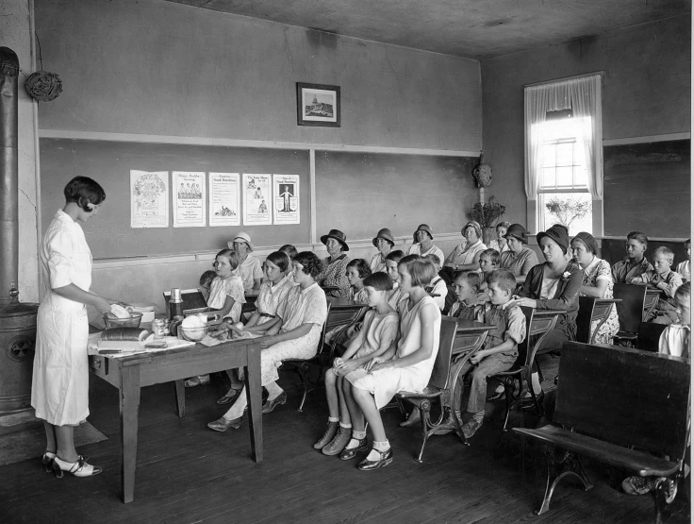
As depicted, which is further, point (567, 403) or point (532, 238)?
point (532, 238)

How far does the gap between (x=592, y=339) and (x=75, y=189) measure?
4.00 m

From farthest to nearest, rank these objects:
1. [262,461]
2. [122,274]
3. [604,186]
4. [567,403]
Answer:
[604,186], [122,274], [262,461], [567,403]

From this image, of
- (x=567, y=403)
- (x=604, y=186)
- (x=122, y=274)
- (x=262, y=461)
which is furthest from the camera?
(x=604, y=186)

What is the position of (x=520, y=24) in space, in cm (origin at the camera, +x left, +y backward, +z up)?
(-240, -886, 327)

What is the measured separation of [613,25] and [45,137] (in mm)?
7481

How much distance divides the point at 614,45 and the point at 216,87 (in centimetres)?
566

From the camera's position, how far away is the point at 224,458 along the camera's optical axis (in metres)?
3.92

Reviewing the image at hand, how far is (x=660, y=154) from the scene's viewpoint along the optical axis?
8.78 meters

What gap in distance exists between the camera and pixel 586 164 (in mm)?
9648

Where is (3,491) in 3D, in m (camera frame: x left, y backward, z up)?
(1.87, -3.50, -1.25)

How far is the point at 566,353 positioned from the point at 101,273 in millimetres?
5490

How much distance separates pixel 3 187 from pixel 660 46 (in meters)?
8.21

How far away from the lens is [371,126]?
966 centimetres

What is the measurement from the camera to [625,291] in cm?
571

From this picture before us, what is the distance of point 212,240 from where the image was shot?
8102 mm

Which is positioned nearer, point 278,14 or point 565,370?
point 565,370

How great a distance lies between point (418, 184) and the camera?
1030 cm

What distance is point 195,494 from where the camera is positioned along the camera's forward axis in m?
3.44

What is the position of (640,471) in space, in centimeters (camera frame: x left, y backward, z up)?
(-122, -266, -87)

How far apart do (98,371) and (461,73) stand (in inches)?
347

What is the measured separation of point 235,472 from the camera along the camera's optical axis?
371 centimetres

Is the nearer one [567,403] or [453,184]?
[567,403]
